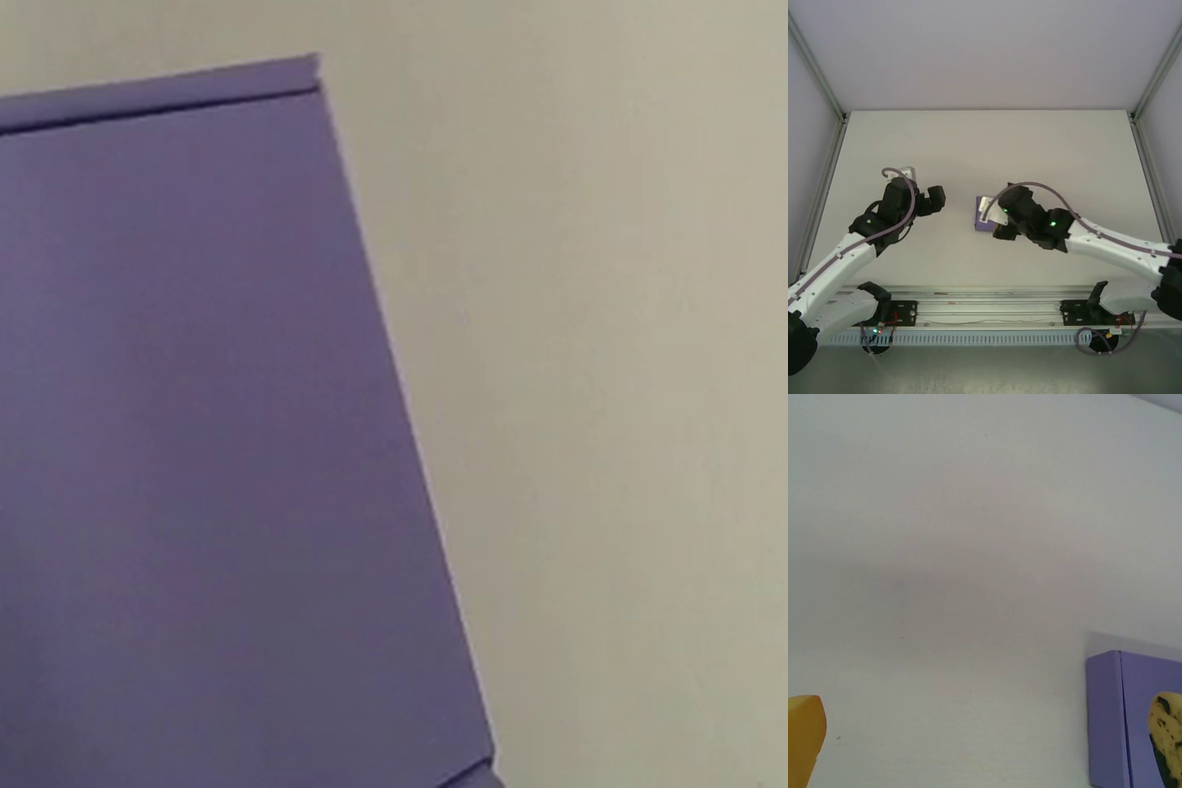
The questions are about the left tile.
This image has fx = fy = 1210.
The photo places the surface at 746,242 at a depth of 37.8 cm.
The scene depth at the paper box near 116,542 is 20.1 cm.
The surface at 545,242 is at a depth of 32.7 cm.
